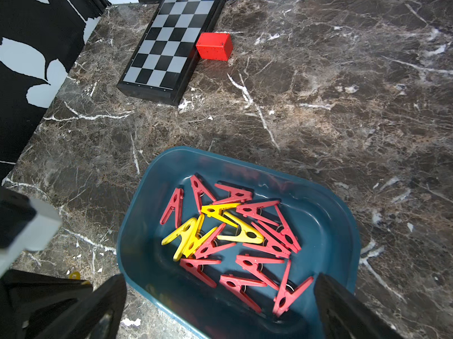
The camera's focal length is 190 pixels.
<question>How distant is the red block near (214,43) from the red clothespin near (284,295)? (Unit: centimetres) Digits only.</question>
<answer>36.9</answer>
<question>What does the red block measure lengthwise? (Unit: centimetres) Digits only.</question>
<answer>6.7</answer>
